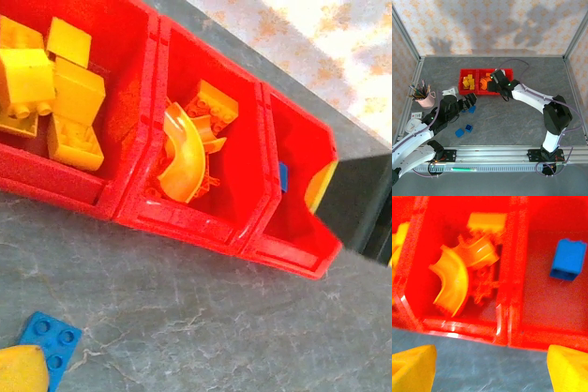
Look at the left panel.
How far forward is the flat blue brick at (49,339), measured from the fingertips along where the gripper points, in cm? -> 10.1 centimetres.
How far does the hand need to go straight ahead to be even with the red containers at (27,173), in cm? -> 15.3 centimetres.
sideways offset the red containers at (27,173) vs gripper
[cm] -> Left 12.6 centimetres.
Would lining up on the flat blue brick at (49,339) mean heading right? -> Nope.
